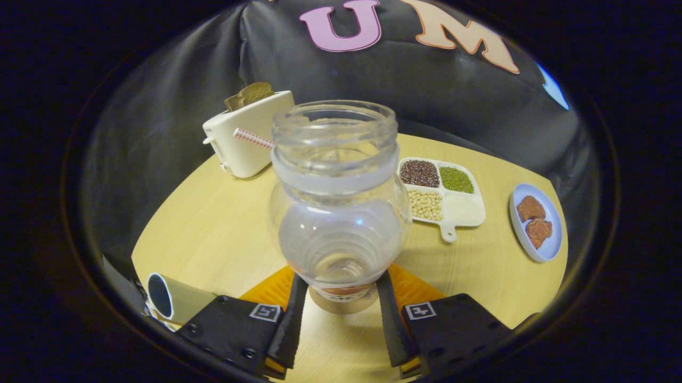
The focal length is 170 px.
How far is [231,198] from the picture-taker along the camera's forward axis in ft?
1.06

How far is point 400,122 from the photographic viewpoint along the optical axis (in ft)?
1.70

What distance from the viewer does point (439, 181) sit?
261mm

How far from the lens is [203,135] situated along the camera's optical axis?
1.846 ft

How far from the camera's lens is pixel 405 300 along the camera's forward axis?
82 mm

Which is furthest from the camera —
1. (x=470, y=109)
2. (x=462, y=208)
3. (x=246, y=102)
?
(x=470, y=109)

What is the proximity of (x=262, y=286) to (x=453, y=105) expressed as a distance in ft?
2.00

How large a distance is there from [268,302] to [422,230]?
0.21 meters

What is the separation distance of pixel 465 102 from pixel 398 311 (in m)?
0.58

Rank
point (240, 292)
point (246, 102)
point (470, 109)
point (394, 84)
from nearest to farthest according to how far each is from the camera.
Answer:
point (240, 292) → point (246, 102) → point (470, 109) → point (394, 84)

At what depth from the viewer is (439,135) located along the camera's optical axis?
47.8cm

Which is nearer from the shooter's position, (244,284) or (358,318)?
(358,318)

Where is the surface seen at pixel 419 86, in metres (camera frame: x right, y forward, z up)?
(0.222, 0.382, 0.385)

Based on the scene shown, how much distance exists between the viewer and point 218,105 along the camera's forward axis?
54.3 centimetres

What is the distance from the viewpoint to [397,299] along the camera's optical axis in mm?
84

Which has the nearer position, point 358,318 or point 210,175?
point 358,318

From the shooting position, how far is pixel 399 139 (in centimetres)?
39.7

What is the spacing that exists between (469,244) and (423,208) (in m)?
0.09

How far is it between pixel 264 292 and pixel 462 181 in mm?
325

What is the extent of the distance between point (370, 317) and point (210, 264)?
0.27 m

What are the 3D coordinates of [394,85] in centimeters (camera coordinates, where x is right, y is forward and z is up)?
(15.5, 41.8, 40.4)

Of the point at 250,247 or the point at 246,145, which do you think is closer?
the point at 250,247

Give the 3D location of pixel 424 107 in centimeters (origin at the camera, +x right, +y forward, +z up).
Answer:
(24.7, 43.1, 32.5)
